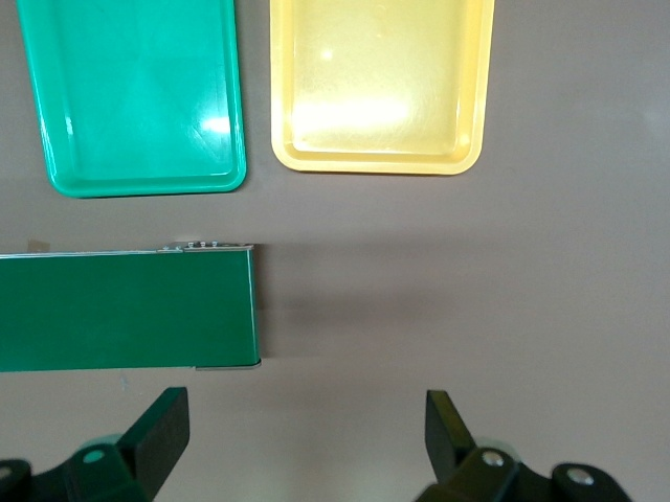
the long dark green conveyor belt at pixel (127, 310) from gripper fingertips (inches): 16
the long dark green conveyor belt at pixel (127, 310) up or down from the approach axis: down
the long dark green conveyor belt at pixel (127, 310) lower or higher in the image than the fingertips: higher
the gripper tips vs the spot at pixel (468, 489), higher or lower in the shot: higher
